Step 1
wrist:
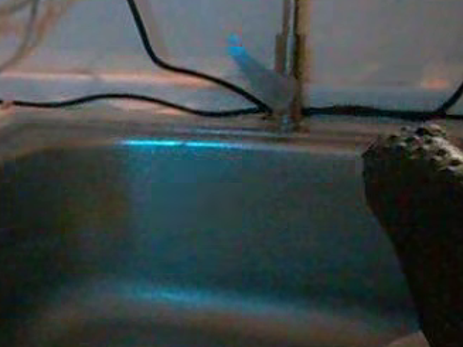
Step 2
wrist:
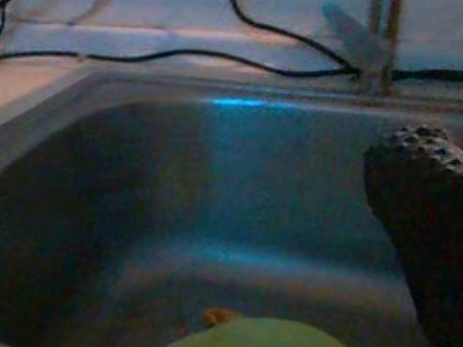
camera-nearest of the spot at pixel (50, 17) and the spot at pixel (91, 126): spot at pixel (91, 126)
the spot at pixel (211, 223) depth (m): 0.52
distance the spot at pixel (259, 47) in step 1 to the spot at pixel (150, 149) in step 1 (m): 0.15
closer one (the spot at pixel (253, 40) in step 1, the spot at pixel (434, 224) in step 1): spot at pixel (434, 224) in step 1
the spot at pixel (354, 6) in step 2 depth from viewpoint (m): 0.54
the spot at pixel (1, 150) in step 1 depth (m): 0.46
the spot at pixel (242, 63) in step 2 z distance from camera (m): 0.56
